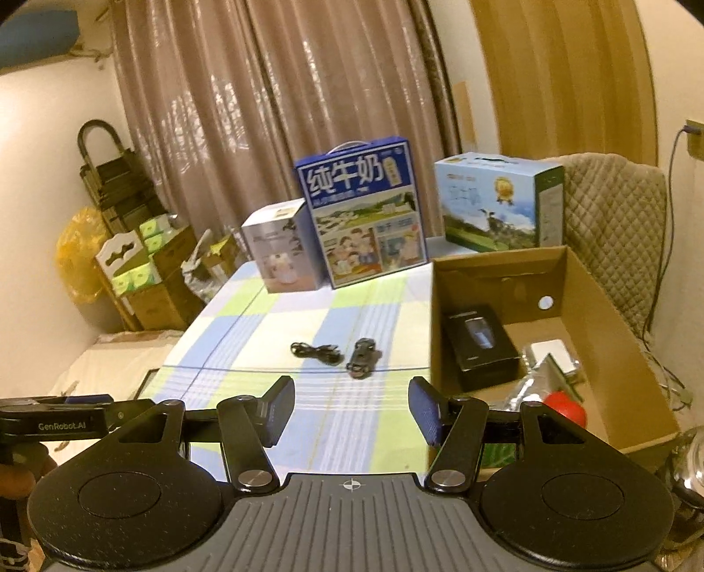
distance camera pixel (336, 354)
In inches, please.
~20.2 inches
What's the camera's distance to pixel (456, 282), in inches?
~18.5 inches
how far is it pixel (456, 282) to pixel (148, 174)
In inches, please.
~84.2 inches
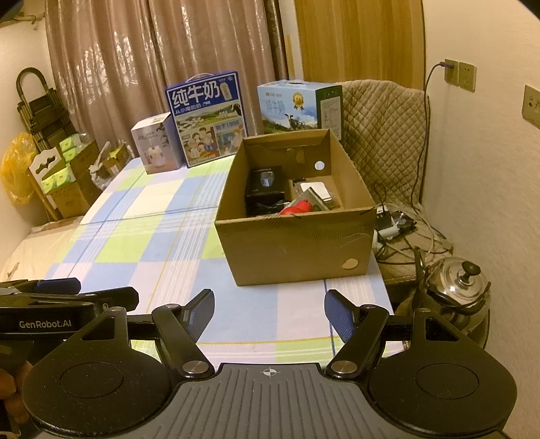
distance camera pixel (66, 131)
In inches, please.
~59.5 inches
What's the camera's distance to pixel (126, 97), in inches?
~57.7 inches
how far is it pixel (66, 131) to pixel (226, 194)
In inches, please.
~85.3 inches
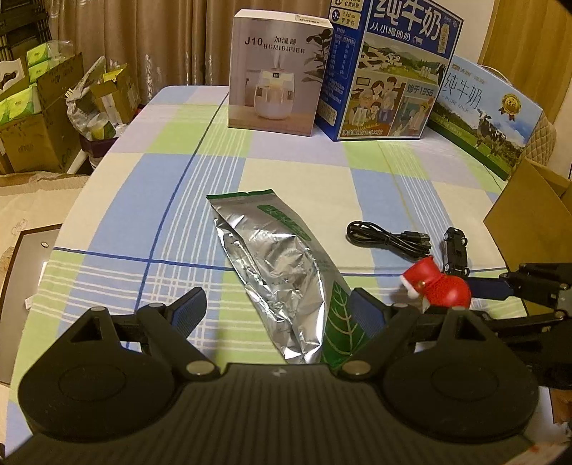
distance camera pixel (384, 267)
In inches, please.
~10.0 inches
What's the camera's distance to pixel (331, 95), in inches?
~14.7 inches
how far is it pixel (382, 172) to pixel (317, 385)
In inches, please.
~14.3 inches
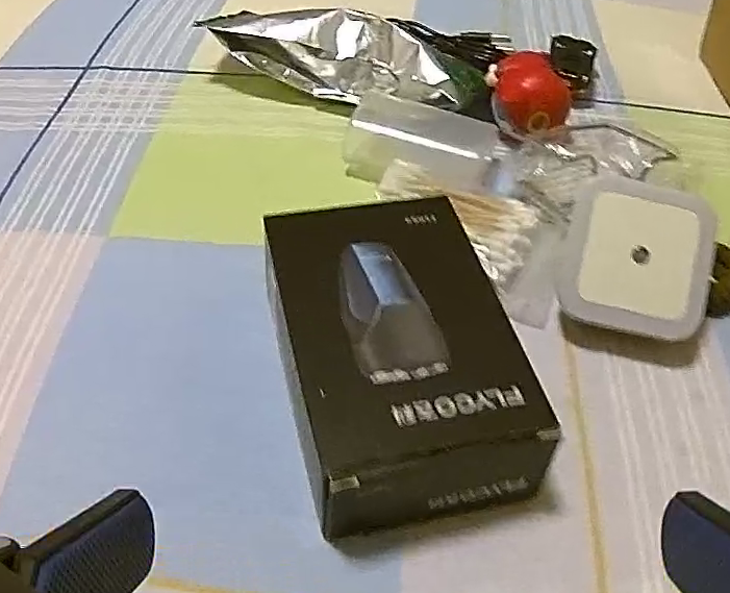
distance camera pixel (487, 462)
In inches, please.
~9.6 inches
What's the camera's distance to pixel (277, 290), in inches?
~11.1 inches
how far is it pixel (496, 381) to pixel (487, 462)
In inches, please.
~1.1 inches
